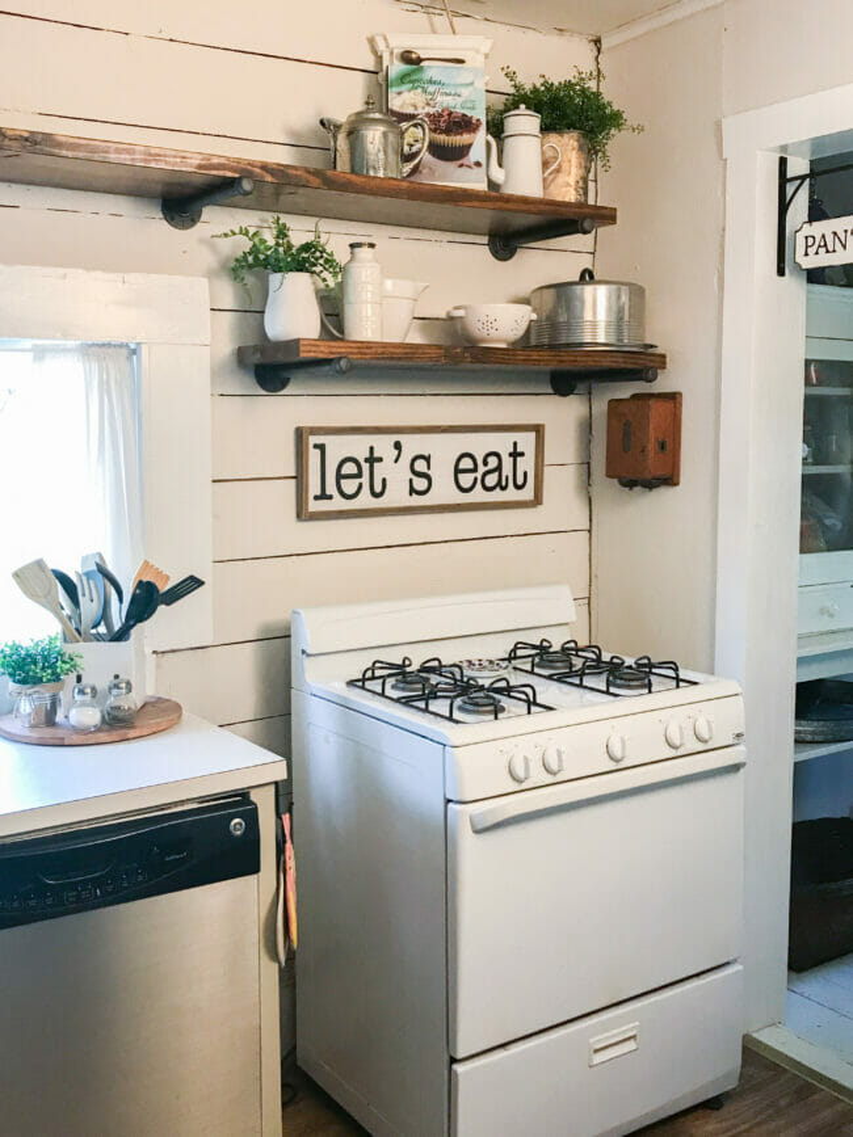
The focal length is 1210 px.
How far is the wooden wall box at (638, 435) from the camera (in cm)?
290.4
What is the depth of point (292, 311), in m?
2.438
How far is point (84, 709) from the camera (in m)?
2.172
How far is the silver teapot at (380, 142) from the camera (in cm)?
246.9
